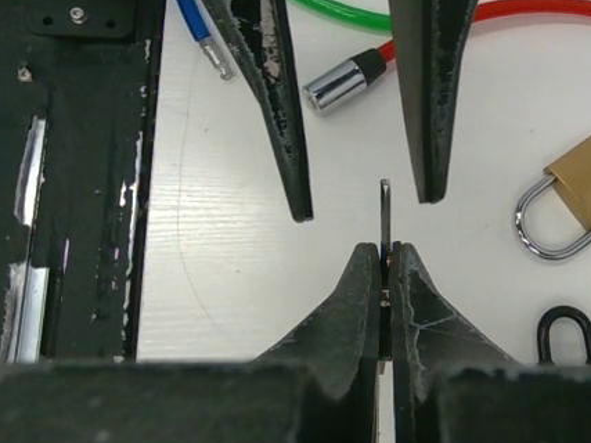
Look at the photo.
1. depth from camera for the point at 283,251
The camera is 40.2 cm from the point at 283,251.
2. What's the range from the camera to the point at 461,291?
39.6 cm.
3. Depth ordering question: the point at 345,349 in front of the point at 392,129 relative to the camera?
Yes.
